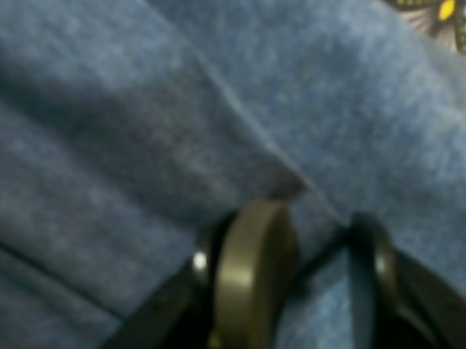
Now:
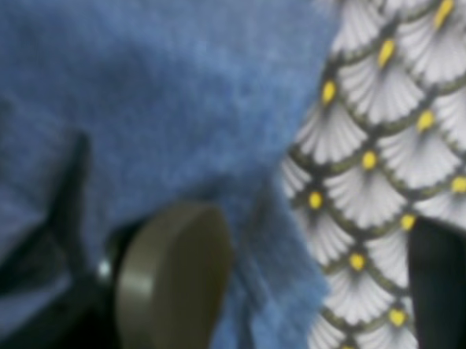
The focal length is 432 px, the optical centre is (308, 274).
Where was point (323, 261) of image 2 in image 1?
out of view
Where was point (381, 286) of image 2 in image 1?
out of view
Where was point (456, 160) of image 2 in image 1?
out of view
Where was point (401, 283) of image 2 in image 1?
out of view
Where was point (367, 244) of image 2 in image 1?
out of view
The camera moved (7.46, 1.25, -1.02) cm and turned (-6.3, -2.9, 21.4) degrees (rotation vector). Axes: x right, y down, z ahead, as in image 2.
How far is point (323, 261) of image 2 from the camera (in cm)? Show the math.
In image 1: out of view, so can't triangulate
Depth ~ 17.0 cm
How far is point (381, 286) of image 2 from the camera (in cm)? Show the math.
In image 1: out of view, so can't triangulate
Depth ~ 17.6 cm
